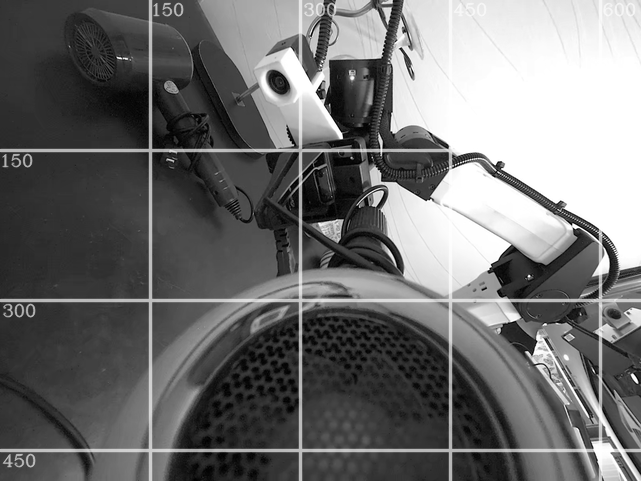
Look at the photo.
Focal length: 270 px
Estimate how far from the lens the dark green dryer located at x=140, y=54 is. 30.8 centimetres
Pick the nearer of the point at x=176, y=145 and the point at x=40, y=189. the point at x=40, y=189
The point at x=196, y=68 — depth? 48.6 centimetres
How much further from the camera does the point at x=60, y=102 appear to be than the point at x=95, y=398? 4.8 centimetres
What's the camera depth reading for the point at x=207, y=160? 37.8 centimetres
